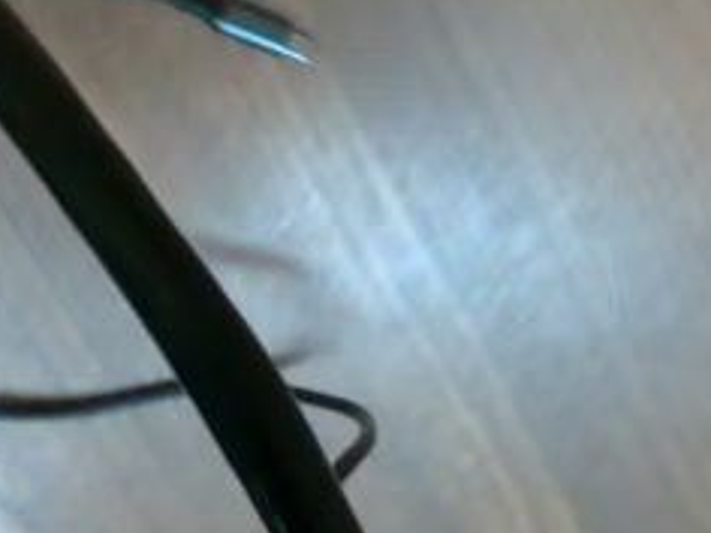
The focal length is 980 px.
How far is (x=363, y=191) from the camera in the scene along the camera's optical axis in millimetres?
322

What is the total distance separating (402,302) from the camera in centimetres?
33.3

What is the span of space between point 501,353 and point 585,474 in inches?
2.35

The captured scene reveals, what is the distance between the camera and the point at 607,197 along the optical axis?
33.1 centimetres

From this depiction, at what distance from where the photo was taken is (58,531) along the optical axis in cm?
34.1

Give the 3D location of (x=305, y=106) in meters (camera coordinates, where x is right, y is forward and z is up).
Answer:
(-0.015, 0.314, 0.050)

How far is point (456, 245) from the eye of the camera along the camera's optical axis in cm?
33.0

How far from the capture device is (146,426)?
0.335 metres

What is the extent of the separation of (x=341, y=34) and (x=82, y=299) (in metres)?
0.119

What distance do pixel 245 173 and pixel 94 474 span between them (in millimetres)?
116

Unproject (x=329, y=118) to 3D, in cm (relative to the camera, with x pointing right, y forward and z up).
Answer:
(-0.8, 31.5, 4.7)

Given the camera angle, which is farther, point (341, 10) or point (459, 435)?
point (459, 435)

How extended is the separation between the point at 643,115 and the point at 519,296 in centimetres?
7.4

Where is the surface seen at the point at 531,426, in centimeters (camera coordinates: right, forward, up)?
(6.4, 35.0, -5.8)

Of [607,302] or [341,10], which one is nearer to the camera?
[341,10]

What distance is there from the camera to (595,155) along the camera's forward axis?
328 millimetres

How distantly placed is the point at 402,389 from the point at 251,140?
0.328 feet

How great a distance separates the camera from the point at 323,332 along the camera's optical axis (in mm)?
333

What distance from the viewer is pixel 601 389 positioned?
1.146ft

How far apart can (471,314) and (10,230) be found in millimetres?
152
